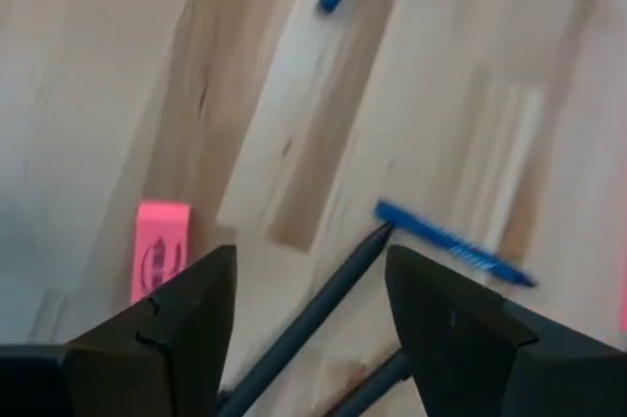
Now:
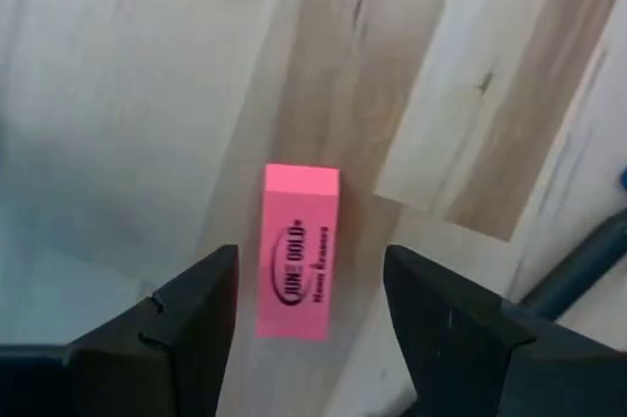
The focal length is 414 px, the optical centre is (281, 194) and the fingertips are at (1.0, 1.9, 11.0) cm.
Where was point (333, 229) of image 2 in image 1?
[185, 246]
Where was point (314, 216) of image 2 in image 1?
[172, 237]
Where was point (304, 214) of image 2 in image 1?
[165, 235]
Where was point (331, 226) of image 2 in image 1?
[183, 244]
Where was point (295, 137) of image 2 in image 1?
[160, 185]
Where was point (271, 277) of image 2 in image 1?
[141, 280]
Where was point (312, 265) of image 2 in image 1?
[170, 271]
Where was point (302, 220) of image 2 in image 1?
[163, 239]
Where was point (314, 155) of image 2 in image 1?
[174, 197]
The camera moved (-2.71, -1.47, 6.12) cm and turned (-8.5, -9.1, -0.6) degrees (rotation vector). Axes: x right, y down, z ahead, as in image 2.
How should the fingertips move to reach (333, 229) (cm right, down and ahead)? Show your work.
In image 1: (185, 246)
Lens distortion: small
Corrected for the turn = (185, 246) rotated by (8.5, 9.1, 0.6) degrees = (253, 183)
Shift in x = 253 − 333 = -80 px
Pixels from centre = 253 − 281 = -28 px
Depth = (focal length × move right − pixels from centre × move ahead) / shift = (414 × (-2.71) − (-28) × 6.12) / (-80) = (-1121.94 − (-171.36)) / (-80) = -950.58 / (-80) = 11.9 cm
Right of the camera = (x − centre x) × depth / focal length = (333 − 281) × 11.9 / 414 = 1.5 cm
Down from the camera = (y − centre y) × depth / focal length = (229 − 194) × 11.9 / 414 = 1.0 cm
From the fingertips = (right, down, depth) − fingertips = (1.5, 1.0, 11.9) − (1.0, 1.9, 11.0) = (0.5, -0.9, 0.9) cm
Is that point where the fingertips would close? maybe
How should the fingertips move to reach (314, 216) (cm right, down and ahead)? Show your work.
In image 1: (172, 237)
Lens distortion: small
Corrected for the turn = (172, 237) rotated by (8.5, 9.1, 0.6) degrees = (240, 174)
Shift in x = 240 − 314 = -74 px
Pixels from centre = 240 − 281 = -41 px
Depth = (focal length × move right − pixels from centre × move ahead) / shift = (414 × (-2.71) − (-41) × 6.12) / (-74) = (-1121.94 − (-250.92)) / (-74) = -871.02 / (-74) = 11.8 cm
Right of the camera = (x − centre x) × depth / focal length = (314 − 281) × 11.8 / 414 = 0.9 cm
Down from the camera = (y − centre y) × depth / focal length = (216 − 194) × 11.8 / 414 = 0.6 cm
From the fingertips = (right, down, depth) − fingertips = (0.9, 0.6, 11.8) − (1.0, 1.9, 11.0) = (-0.1, -1.3, 0.8) cm
Is that point where the fingertips would close? maybe
